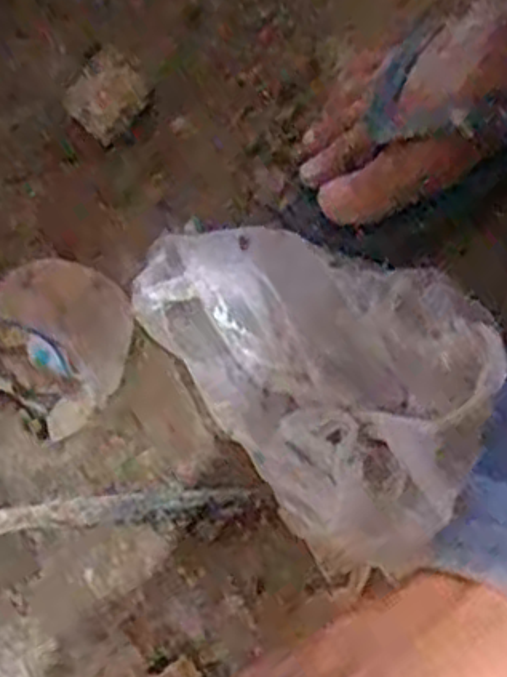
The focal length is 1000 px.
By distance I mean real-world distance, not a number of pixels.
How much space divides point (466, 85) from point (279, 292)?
0.510 feet

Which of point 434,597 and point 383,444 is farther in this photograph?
point 383,444

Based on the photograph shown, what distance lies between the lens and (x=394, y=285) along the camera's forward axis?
1.781ft

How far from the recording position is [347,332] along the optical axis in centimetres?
54.4

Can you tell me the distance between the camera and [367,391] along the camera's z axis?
20.90 inches

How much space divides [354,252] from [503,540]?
0.284 meters

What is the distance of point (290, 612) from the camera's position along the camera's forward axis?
49.5 cm

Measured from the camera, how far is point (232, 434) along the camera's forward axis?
0.525 m

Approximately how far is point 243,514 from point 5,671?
0.456 feet

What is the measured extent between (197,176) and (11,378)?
19.3 centimetres

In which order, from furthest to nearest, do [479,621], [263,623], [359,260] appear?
[359,260]
[263,623]
[479,621]

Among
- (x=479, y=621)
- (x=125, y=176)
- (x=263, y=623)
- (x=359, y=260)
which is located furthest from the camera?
(x=125, y=176)

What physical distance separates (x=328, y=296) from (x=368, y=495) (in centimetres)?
11.3

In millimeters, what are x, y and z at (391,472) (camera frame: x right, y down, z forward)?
(71, 70, 512)

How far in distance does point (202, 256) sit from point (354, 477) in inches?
5.81

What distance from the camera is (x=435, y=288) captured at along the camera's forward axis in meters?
0.538

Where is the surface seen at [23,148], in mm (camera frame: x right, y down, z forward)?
(-137, -113, 613)

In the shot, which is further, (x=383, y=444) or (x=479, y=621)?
(x=383, y=444)

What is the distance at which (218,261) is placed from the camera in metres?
0.555

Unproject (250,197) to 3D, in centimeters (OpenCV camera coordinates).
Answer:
(-0.2, -8.8, 63.4)

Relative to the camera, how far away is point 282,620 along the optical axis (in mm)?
494

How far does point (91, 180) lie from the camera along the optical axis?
633 millimetres

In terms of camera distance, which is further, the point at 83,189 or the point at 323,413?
the point at 83,189
